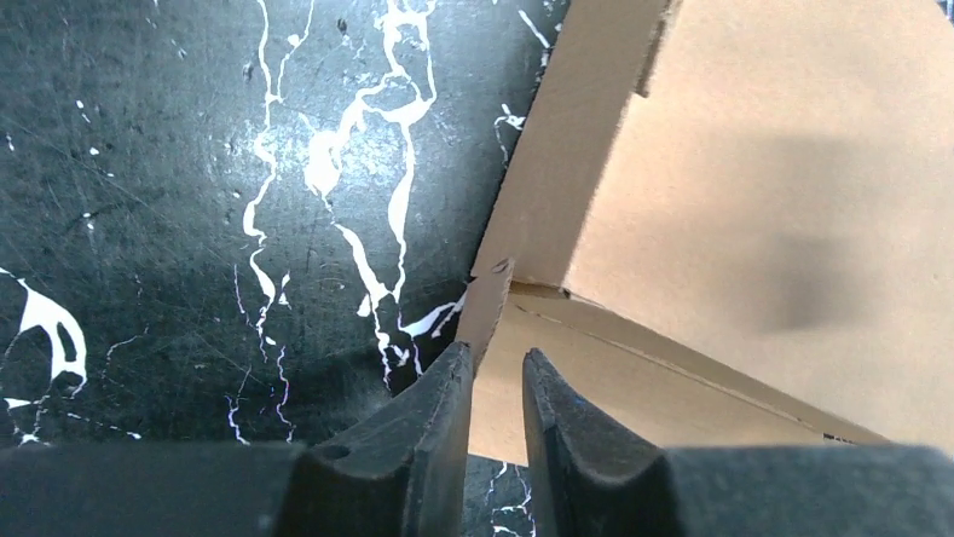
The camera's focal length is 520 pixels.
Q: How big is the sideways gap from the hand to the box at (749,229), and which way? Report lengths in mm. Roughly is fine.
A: right: 85
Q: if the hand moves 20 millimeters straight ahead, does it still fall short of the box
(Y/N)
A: Y.
